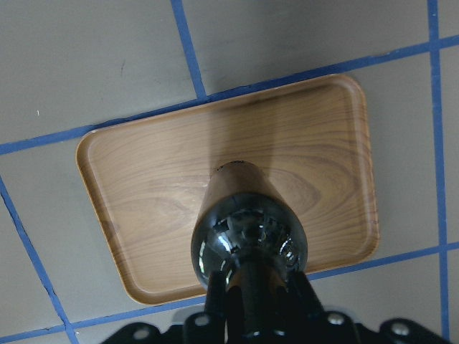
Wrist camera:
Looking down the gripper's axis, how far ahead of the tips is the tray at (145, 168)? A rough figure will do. 21 centimetres
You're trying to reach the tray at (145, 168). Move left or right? left
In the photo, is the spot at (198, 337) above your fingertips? no
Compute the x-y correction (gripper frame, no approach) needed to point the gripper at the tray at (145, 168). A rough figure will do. 11 centimetres left / 4 centimetres up
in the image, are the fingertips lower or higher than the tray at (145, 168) lower
